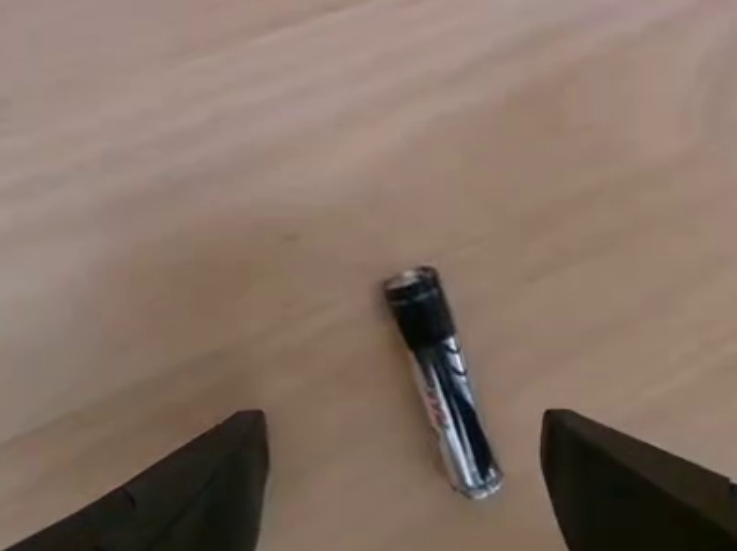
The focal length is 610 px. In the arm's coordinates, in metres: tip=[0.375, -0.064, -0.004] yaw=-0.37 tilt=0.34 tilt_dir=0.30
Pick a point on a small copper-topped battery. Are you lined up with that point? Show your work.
Small copper-topped battery: at (412, 290)
Where the gripper would land: (401, 438)
Gap right in the image ≈ 0.001 m
Gap up in the image ≈ 0.027 m
Image right, in the arm's axes = (cos(yaw), sin(yaw)) = (cos(-0.37), sin(-0.37)) = (0.932, -0.362)
Image up, in the arm's axes = (-sin(yaw), cos(yaw)) = (0.362, 0.932)
Move = gap right × image right + gap up × image up = 0.001 × (0.932, -0.362) + 0.027 × (0.362, 0.932) = (0.011, 0.025) m
Target = tip + move = (0.375, -0.064) + (0.011, 0.025) = (0.386, -0.039) m
Length of the move = √(0.011² + 0.025²) = 0.027 m
Lined up (within 0.02 m)? 0.027 ≥ 0.02, so no
